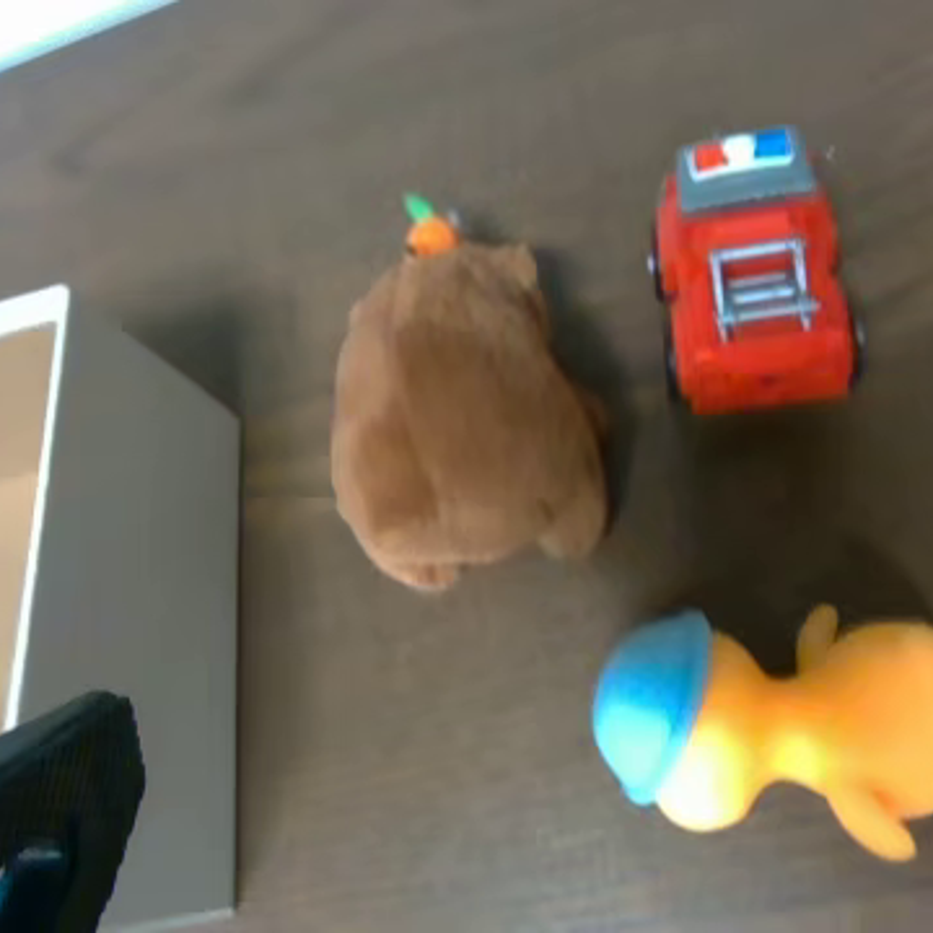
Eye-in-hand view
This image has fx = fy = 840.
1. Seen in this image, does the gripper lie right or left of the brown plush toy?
Right.
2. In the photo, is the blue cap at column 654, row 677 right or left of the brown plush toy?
Right.
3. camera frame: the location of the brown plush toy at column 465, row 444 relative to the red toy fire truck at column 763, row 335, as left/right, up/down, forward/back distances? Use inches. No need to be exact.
3in left, then 1in down, then 0in back.
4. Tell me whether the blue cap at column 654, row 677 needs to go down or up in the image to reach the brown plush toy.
Up.
